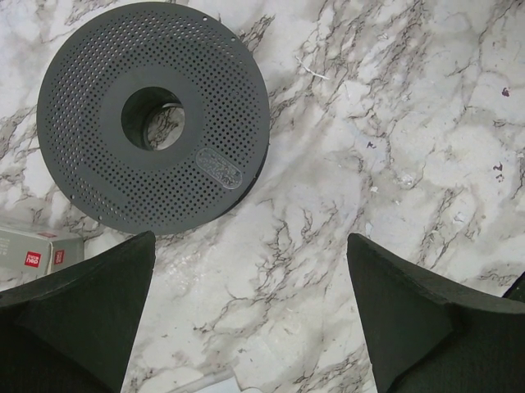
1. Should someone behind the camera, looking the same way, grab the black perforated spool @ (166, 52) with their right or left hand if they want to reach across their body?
right
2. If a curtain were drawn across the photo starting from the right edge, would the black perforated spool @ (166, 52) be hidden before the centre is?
no
